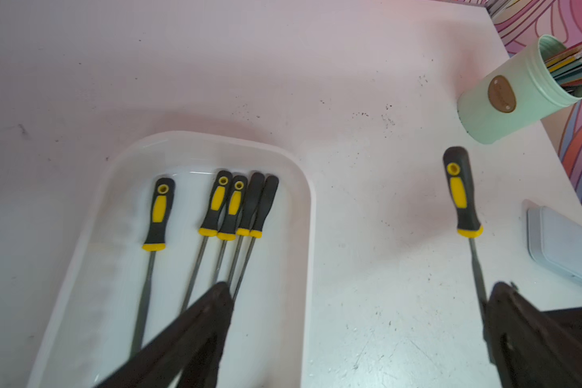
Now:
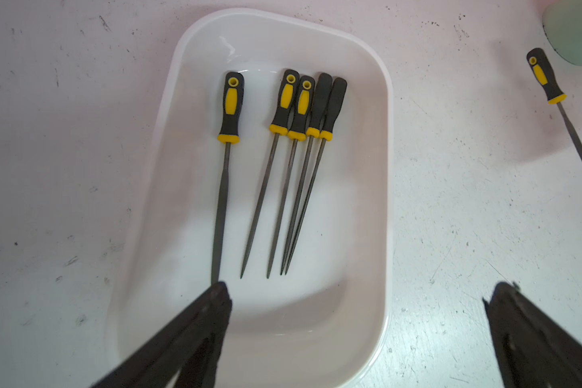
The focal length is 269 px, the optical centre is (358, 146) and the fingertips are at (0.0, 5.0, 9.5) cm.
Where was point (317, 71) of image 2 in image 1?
[251, 170]
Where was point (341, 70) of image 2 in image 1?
[273, 170]
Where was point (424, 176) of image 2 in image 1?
[351, 260]
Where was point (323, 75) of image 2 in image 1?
[256, 174]
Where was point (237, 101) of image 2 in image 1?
[166, 208]
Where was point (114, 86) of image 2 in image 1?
[29, 198]
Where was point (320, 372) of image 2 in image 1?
out of view
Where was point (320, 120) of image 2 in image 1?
[251, 219]
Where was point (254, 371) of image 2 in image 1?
out of view
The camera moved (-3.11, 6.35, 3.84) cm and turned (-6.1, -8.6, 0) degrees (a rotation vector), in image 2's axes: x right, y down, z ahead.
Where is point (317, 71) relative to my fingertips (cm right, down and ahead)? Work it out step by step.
Same point in image 1: (251, 170)
Lens distortion: small, but non-square pixels can throw off triangulation
Estimated depth ≈ 27.4 cm
Right of the camera ≈ -4.2 cm
Down from the camera ≈ -7.1 cm
Offset = (right, down, depth) - fingertips = (-4.2, -7.1, 27.4) - (0.0, 5.0, 9.5) = (-4.2, -12.1, 17.9) cm
Is that point where the fingertips would close? no
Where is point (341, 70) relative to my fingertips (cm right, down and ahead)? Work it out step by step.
Same point in image 1: (273, 170)
Lens distortion: small, but non-square pixels can throw off triangulation
Estimated depth ≈ 26.8 cm
Right of the camera ≈ -1.7 cm
Down from the camera ≈ -7.1 cm
Offset = (right, down, depth) - fingertips = (-1.7, -7.1, 26.8) - (0.0, 5.0, 9.5) = (-1.7, -12.1, 17.3) cm
Is that point where the fingertips would close? no
